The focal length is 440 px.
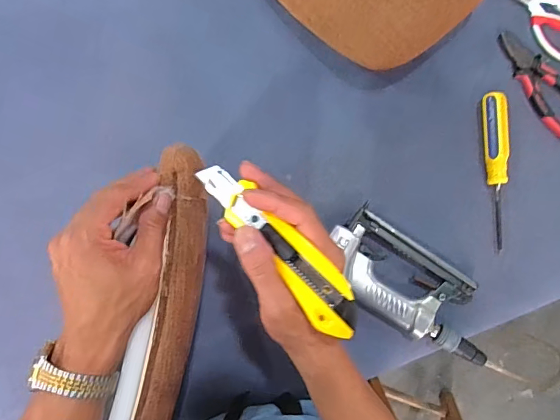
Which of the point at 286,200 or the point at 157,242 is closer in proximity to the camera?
the point at 286,200

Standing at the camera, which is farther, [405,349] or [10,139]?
[10,139]

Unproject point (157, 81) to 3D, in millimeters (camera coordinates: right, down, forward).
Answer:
(-164, -173, 643)

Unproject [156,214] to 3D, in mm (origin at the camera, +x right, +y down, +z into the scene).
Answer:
(-98, 5, 367)

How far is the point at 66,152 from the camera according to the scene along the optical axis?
659 mm

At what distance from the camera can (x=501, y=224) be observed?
527mm

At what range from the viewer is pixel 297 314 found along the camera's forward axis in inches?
12.02

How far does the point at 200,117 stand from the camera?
623 mm

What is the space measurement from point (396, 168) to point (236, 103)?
0.759 ft

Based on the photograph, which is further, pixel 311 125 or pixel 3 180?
pixel 3 180

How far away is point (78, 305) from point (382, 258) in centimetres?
35.4

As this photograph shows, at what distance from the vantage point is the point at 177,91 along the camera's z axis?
2.084ft

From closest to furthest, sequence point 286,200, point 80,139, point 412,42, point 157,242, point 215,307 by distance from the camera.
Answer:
point 286,200
point 157,242
point 412,42
point 215,307
point 80,139

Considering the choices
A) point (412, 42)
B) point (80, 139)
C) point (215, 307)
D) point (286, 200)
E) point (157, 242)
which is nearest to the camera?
point (286, 200)

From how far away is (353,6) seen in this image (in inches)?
20.57

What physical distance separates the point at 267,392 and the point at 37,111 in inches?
19.54

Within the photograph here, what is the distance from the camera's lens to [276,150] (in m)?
0.582

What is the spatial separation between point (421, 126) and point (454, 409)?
0.843m

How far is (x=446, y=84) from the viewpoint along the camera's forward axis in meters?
0.561

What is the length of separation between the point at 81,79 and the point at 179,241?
0.384m

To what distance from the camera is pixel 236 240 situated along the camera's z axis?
31.1 centimetres

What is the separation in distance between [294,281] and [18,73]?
0.548 metres

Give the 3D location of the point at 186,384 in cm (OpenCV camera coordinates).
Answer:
(-11.9, 22.7, 56.3)
